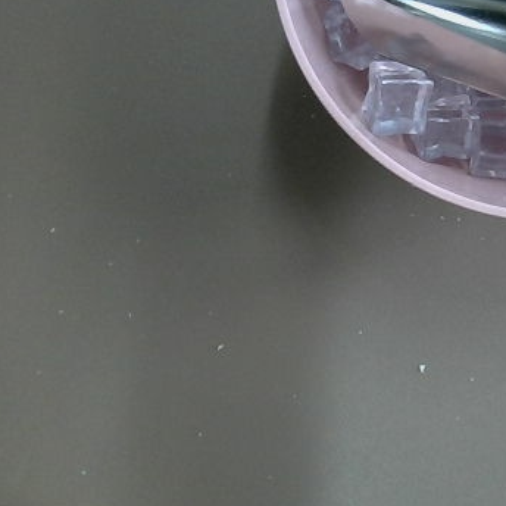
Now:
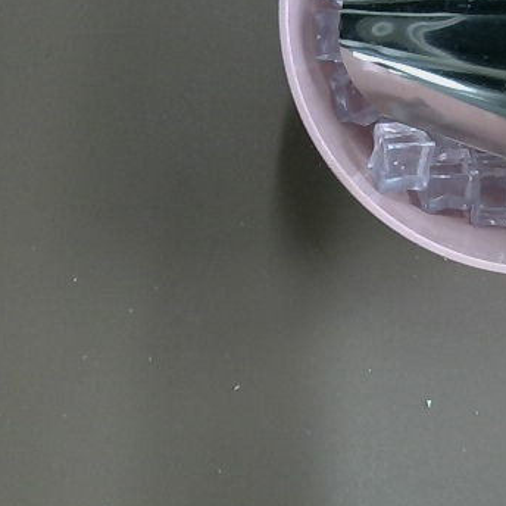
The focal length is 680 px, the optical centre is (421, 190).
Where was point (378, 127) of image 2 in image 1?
[373, 65]
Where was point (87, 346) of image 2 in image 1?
[65, 300]
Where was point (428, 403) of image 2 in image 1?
[422, 368]
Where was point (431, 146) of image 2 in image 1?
[429, 85]
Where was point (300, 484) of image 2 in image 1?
[286, 450]
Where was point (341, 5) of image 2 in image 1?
out of view
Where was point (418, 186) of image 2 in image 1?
[414, 129]
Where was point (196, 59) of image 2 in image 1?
[184, 2]
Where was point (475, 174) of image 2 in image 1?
[476, 119]
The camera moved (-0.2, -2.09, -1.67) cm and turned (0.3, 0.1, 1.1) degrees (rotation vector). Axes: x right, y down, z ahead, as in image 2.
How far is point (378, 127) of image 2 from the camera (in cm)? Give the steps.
In image 1: (373, 65)
Lens distortion: small
Corrected for the turn = (373, 65) rotated by (-0.3, -0.1, -1.1) degrees = (369, 70)
Disparity in y = 70 - 127 = -57 px
Pixels from centre = 70 - 190 = -120 px
Depth = (focal length × move down - pixels from centre × move ahead) / disparity = (680 × (-2.09) - (-120) × (-1.67)) / (-57) = (-1421.2 - 200.4) / (-57) = -1621.6 / (-57) = 28.4 cm
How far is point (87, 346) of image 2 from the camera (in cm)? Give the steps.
In image 1: (65, 300)
Lens distortion: small
Corrected for the turn = (65, 300) rotated by (-0.3, -0.1, -1.1) degrees = (65, 311)
Disparity in y = 311 - 346 = -35 px
Pixels from centre = 311 - 190 = 121 px
Depth = (focal length × move down - pixels from centre × move ahead) / disparity = (680 × (-2.09) - 121 × (-1.67)) / (-35) = (-1421.2 - (-202.07)) / (-35) = -1219.13 / (-35) = 34.8 cm
